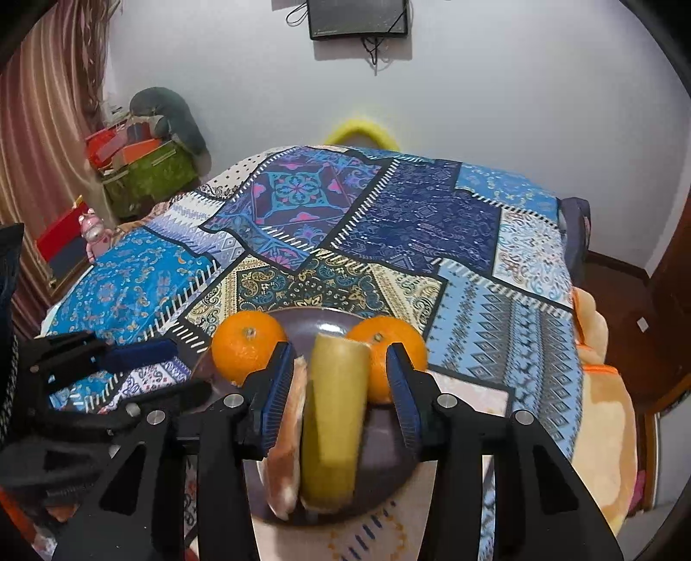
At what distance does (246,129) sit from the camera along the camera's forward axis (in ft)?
3.81

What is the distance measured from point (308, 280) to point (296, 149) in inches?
12.79

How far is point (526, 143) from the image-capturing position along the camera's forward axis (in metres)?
0.84

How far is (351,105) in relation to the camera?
3.223ft

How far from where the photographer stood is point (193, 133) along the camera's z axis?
1.13 metres

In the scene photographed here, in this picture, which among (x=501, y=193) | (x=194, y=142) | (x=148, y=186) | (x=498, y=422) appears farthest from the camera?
(x=194, y=142)

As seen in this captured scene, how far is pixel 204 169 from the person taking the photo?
4.561 feet

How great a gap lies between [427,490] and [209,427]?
0.546 ft

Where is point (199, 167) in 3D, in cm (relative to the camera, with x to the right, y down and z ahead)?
(-85.4, -73.5, 138.2)

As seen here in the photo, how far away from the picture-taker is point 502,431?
0.204ft

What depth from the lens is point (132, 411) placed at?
0.08 metres

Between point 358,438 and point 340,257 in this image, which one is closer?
point 358,438

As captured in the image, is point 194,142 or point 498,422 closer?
point 498,422

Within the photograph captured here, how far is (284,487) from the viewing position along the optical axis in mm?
117

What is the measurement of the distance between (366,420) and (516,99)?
1264 millimetres

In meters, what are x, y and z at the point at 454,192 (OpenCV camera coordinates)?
(0.181, -0.144, 0.367)

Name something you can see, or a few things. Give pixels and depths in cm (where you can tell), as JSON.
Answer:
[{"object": "dark purple plate", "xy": [320, 322], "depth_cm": 24.3}, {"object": "yellow-green rind wedge", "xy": [335, 414], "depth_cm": 14.1}, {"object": "peeled pink pomelo wedge", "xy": [283, 445]}, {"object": "patterned cloth", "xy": [389, 216], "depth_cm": 37.0}]

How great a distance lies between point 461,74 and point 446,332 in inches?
43.52
